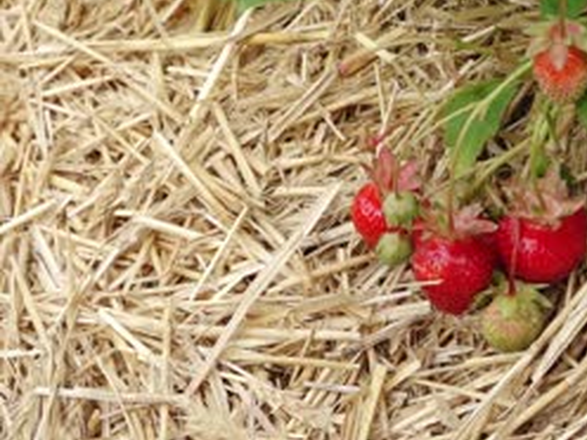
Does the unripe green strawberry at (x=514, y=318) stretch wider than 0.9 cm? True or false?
True.
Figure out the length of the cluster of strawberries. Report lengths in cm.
Approximately 6.7 cm.
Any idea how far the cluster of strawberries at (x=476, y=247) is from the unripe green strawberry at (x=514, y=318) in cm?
Approximately 2.4 cm.
